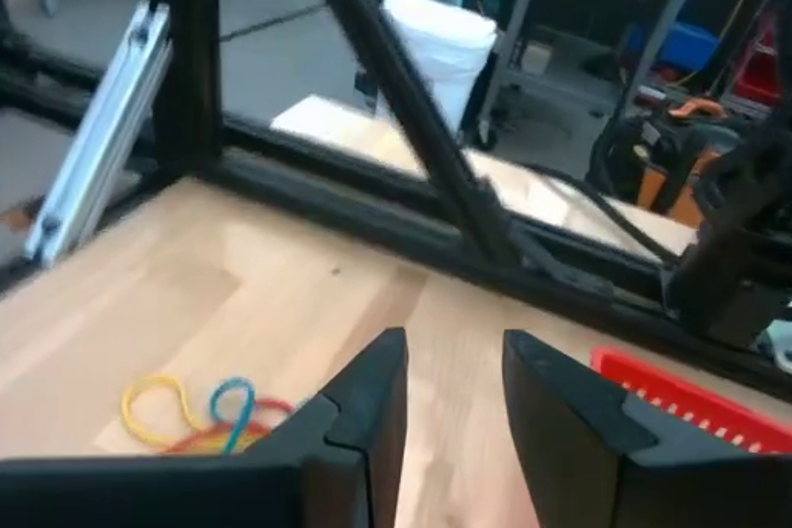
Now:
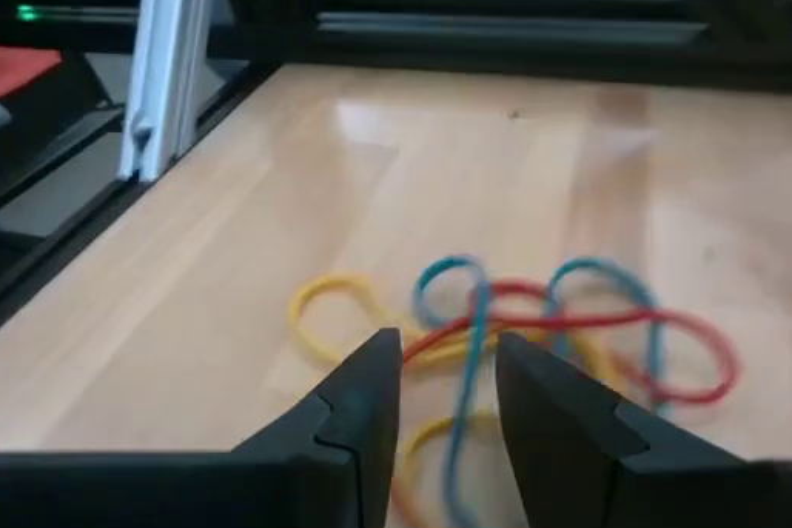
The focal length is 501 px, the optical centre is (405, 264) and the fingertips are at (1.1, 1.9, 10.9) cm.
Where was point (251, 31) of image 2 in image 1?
[167, 147]
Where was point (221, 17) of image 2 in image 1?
[146, 136]
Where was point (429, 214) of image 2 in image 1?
[243, 340]
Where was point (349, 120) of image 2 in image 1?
[216, 245]
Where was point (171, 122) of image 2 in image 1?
[80, 216]
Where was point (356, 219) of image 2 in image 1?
[193, 332]
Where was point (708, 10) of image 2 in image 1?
[460, 221]
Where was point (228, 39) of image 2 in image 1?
[147, 150]
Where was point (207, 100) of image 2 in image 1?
[118, 194]
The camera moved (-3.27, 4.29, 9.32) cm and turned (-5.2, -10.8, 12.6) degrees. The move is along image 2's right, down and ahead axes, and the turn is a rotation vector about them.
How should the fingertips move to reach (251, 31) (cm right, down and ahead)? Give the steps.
Match in image 1: (167, 147)
Lens distortion: small
With the camera's turn undone = (167, 147) rotated by (5.2, 10.8, -12.6) degrees = (247, 151)
Disparity in y = 151 - 31 = 120 px
Pixels from centre = 151 - 264 = -113 px
Depth = (focal length · move down - pixels from centre · move ahead) / disparity = (501 · 4.29 - (-113) · 9.32) / 120 = (2149.29 - (-1053.16)) / 120 = 3202.45 / 120 = 26.7 cm
Right of the camera = (x - centre x) · depth / focal length = (251 - 405) · 26.7 / 501 = -8.2 cm
Down from the camera = (y - centre y) · depth / focal length = (31 - 264) · 26.7 / 501 = -12.4 cm
Offset = (right, down, depth) - fingertips = (-8.2, -12.4, 26.7) - (1.1, 1.9, 10.9) = (-9.3, -14.3, 15.8) cm
Between the fingers? no
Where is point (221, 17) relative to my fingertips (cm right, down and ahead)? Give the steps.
Match in image 1: (146, 136)
Lens distortion: small
With the camera's turn undone = (146, 136) rotated by (5.2, 10.8, -12.6) degrees = (227, 146)
Disparity in y = 146 - 17 = 129 px
Pixels from centre = 146 - 264 = -118 px
Depth = (focal length · move down - pixels from centre · move ahead) / disparity = (501 · 4.29 - (-118) · 9.32) / 129 = (2149.29 - (-1099.76)) / 129 = 3249.05 / 129 = 25.2 cm
Right of the camera ≈ -9.4 cm
Down from the camera ≈ -12.5 cm
Offset = (right, down, depth) - fingertips = (-9.4, -12.5, 25.2) - (1.1, 1.9, 10.9) = (-10.5, -14.4, 14.3) cm
Between the fingers? no
